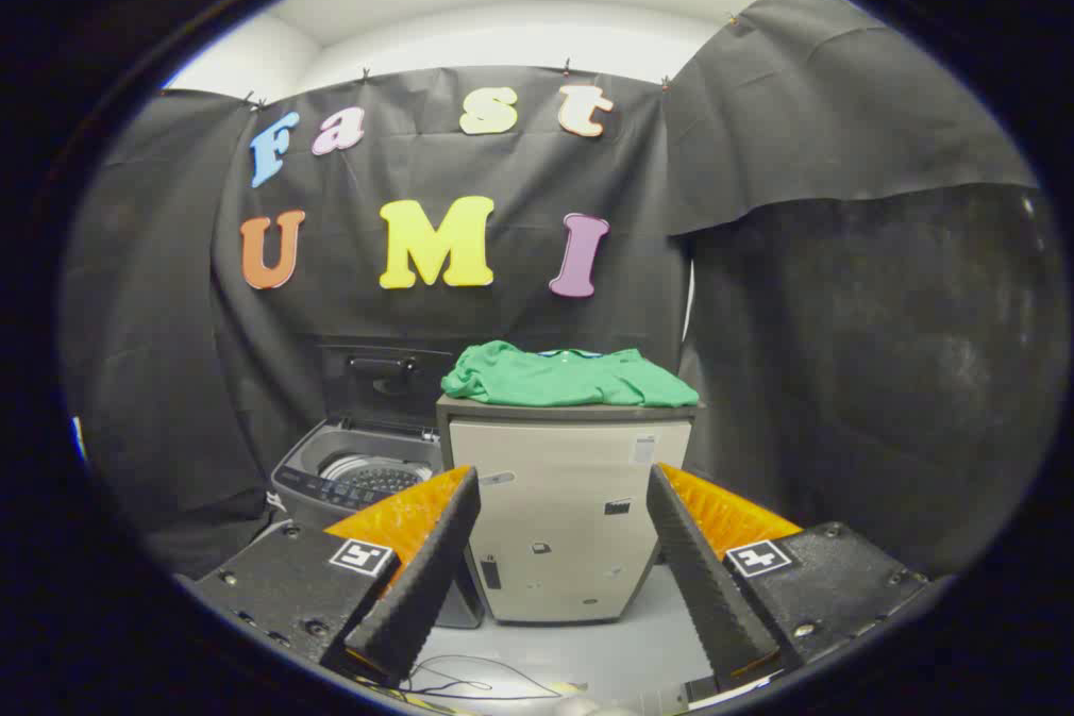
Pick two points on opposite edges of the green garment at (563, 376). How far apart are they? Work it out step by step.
Actual size: about 36.8 cm
Edge pixels: (453, 369), (686, 384)
Size in the image = sqrt((686 - 453)^2 + (384 - 369)^2) = 233 px
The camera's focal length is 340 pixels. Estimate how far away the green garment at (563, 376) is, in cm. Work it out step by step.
Depth = focal length * actual size / size in the image = 340 * 36.8 / 233 = 53.7 cm
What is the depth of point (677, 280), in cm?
102.2
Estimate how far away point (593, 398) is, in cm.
46.5
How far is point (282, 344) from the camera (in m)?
0.91
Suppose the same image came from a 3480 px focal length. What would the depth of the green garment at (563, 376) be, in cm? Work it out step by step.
Depth = focal length * actual size / size in the image = 3480 * 36.8 / 233 = 549.6 cm
